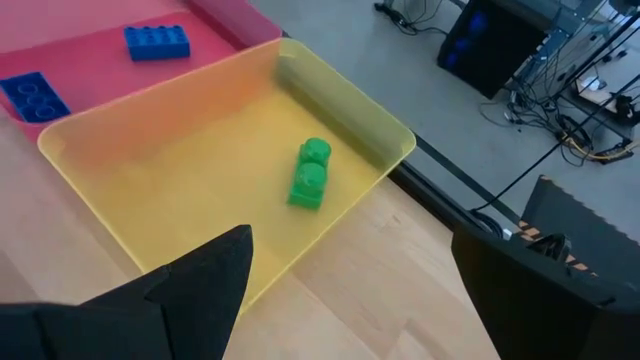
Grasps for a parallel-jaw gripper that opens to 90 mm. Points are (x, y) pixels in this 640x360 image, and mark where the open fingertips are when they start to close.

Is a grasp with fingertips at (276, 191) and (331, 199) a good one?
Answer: Yes

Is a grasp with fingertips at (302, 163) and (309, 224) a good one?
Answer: Yes

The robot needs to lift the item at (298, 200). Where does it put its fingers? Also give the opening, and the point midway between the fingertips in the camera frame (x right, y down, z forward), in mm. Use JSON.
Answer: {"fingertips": [[279, 184], [331, 198]], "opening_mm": 52, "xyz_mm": [-15, 9, 311]}

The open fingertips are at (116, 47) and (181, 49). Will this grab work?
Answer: No

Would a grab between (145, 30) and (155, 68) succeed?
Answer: Yes

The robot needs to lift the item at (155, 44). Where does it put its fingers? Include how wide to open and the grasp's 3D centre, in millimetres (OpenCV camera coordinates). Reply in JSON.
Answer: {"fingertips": [[120, 53], [194, 47]], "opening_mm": 78, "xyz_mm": [-185, -150, 367]}

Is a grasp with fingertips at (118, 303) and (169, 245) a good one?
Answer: Yes

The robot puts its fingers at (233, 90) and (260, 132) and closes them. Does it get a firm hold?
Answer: No

